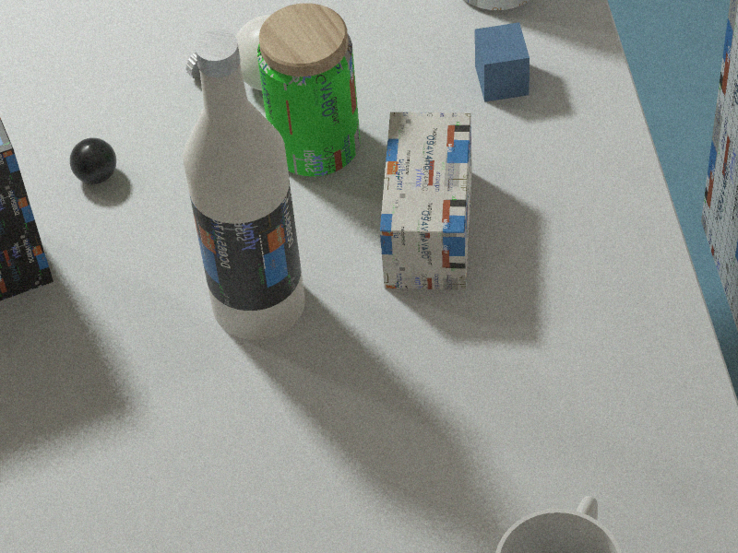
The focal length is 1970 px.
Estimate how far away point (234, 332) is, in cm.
157.7
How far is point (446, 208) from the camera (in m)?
1.55
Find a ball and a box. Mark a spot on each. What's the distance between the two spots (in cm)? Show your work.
Ball: pixel (92, 160), depth ≈ 165.6 cm
Box: pixel (426, 201), depth ≈ 155.7 cm
Gap across the image ≈ 28.1 cm
Depth gap = 165.6 − 155.7 = 9.9 cm
Distance = √(gap across the image² + depth gap²) = √(28.1² + 9.9²) = 29.8 cm
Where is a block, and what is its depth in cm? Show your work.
Position in the image: (502, 62)
Edges: (496, 26), (507, 97)
Span in pixels = √((507 − 496)² + (97 − 26)²) = 72 px
Physical span ≈ 6.2 cm
Distance = focal length × physical span ÷ span in pixels = 1970 × 6.2 ÷ 72 = 169.6 cm
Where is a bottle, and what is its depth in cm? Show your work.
Position in the image: (242, 202)
Edges: (189, 191), (288, 177)
Span in pixels = √((288 − 189)² + (191 − 177)²) = 100 px
Physical span ≈ 7.4 cm
Distance = focal length × physical span ÷ span in pixels = 1970 × 7.4 ÷ 100 = 145.8 cm
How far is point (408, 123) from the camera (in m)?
1.61
